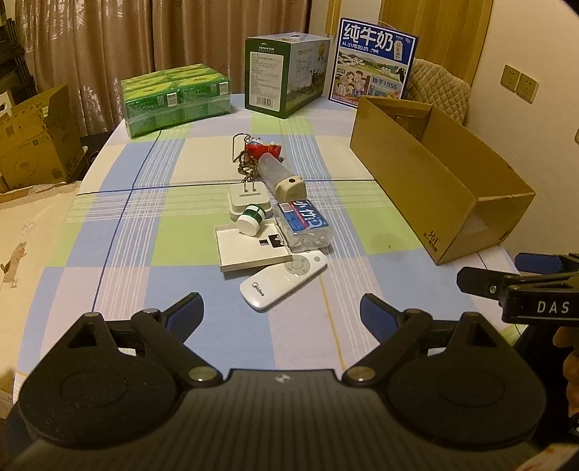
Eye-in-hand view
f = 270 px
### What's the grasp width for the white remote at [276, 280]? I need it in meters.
0.037 m

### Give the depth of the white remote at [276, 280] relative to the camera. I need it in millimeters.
310 mm

